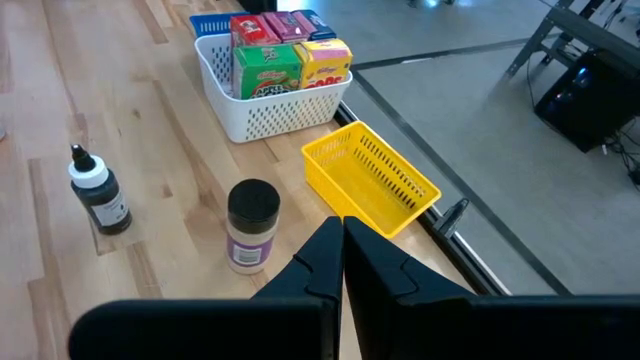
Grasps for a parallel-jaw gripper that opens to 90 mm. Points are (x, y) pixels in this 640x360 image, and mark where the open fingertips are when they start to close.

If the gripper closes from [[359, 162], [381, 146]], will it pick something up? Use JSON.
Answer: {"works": true}

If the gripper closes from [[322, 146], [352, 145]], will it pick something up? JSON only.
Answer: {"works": false, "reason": "finger_hits_object"}

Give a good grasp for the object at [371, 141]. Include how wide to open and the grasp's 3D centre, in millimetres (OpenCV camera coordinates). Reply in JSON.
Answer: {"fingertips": [[399, 212], [417, 240]], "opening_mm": 40, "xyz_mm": [110, 56, 395]}

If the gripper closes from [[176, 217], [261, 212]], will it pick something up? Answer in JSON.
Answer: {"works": false, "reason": "finger_hits_object"}

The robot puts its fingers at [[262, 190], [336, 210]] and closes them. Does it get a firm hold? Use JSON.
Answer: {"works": false, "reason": "slips"}

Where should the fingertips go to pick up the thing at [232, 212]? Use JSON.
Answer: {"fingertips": [[216, 215], [287, 221]]}

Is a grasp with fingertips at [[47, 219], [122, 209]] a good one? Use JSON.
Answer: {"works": false, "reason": "misses"}

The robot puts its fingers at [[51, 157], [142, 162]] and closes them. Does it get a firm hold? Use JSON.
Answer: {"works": false, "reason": "slips"}

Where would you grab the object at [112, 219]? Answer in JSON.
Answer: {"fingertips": [[59, 191], [124, 168]]}

